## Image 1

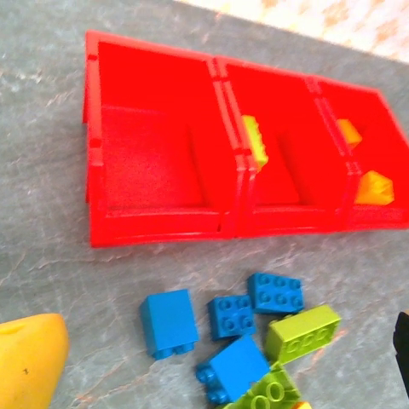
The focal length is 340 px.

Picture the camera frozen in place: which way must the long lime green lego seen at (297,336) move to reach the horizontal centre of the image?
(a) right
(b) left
b
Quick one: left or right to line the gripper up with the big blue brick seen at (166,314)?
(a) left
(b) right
a
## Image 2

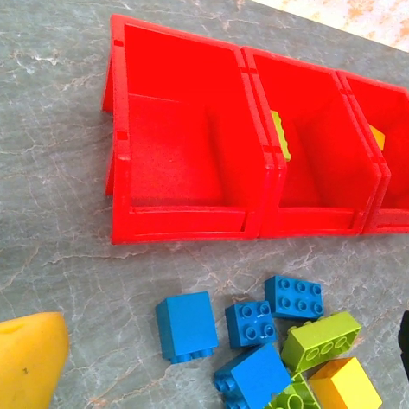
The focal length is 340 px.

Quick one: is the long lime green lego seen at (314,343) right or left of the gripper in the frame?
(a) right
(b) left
a
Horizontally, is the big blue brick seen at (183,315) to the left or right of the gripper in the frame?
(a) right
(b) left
b
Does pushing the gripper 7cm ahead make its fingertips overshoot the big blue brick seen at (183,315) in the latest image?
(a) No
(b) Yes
a
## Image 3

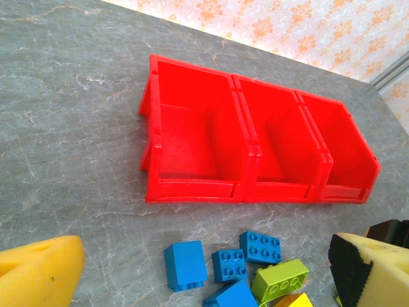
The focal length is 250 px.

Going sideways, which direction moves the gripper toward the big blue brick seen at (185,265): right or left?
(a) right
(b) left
b
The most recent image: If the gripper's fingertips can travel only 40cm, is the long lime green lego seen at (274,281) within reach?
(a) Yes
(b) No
a
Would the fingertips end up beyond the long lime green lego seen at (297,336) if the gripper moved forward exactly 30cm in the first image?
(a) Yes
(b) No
a
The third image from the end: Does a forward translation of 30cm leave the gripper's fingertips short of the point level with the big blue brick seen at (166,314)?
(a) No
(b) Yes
a
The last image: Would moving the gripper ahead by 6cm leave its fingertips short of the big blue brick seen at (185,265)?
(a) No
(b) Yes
b
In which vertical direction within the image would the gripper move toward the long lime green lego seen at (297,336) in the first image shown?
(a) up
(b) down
b
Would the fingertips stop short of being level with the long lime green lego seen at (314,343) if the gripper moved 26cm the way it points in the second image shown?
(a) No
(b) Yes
a
